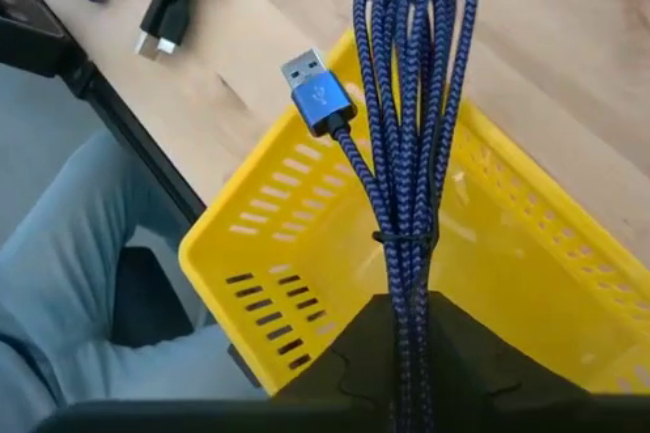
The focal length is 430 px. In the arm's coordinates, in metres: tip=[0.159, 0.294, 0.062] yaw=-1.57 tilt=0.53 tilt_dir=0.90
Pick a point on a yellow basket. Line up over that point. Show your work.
Yellow basket: pixel (283, 255)
Going straight down, the gripper lands at: (468, 276)
Gap right in the image: about -0.082 m
Gap up in the image: about 0.007 m
Image right, in the arm's axes = (cos(yaw), sin(yaw)) = (cos(-1.57), sin(-1.57)) = (0.001, -1.000)
Image up, in the arm's axes = (-sin(yaw), cos(yaw)) = (1.000, 0.001)
Move = gap right * image right + gap up * image up = -0.082 * (0.001, -1.000) + 0.007 * (1.000, 0.001) = (0.007, 0.082) m
New position = tip + move = (0.159, 0.294) + (0.007, 0.082) = (0.166, 0.376) m
Length of the move = sqrt(0.007^2 + 0.082^2) = 0.082 m
Lined up already (within 0.02 m)? 0.082 >= 0.02, so no
